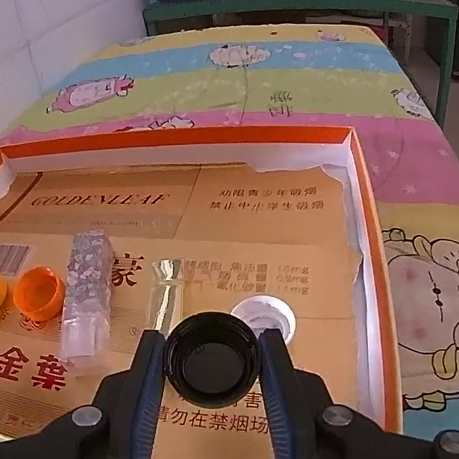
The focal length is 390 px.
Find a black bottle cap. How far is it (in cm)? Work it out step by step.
Location: (212, 353)
Opposite edges: (211, 312), (211, 408)
Size in the image = 408 - 312 = 96 px
Physical size ~ 3.0 cm
Distance = focal length * physical size / size in the image = 390 * 3.0 / 96 = 12.2 cm
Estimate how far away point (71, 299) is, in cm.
18.6
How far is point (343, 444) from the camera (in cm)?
6.9
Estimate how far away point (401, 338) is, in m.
0.171
